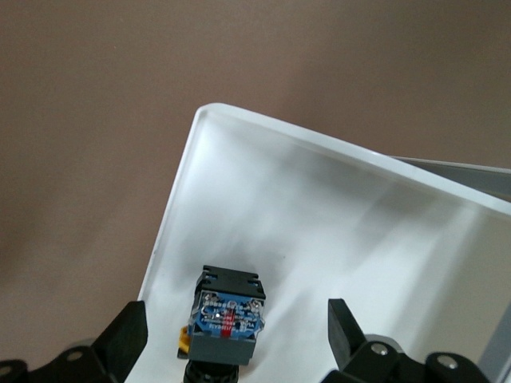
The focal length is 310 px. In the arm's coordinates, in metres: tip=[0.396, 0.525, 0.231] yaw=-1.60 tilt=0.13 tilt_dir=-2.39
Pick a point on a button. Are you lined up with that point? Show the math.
Button: pixel (227, 314)
Going straight down, the gripper lands at: (237, 305)
Gap right in the image ≈ -0.005 m
Gap up in the image ≈ 0.003 m
Image right, in the arm's axes = (cos(yaw), sin(yaw)) = (cos(-1.60), sin(-1.60)) = (-0.029, -1.000)
Image up, in the arm's axes = (-sin(yaw), cos(yaw)) = (1.000, -0.029)
Move = gap right * image right + gap up * image up = -0.005 * (-0.029, -1.000) + 0.003 * (1.000, -0.029) = (0.003, 0.005) m
Target = tip + move = (0.396, 0.525) + (0.003, 0.005) = (0.399, 0.530) m
Distance to move = sqrt(0.003^2 + 0.005^2) = 0.006 m
Lined up (within 0.02 m)? 0.006 < 0.02, so yes
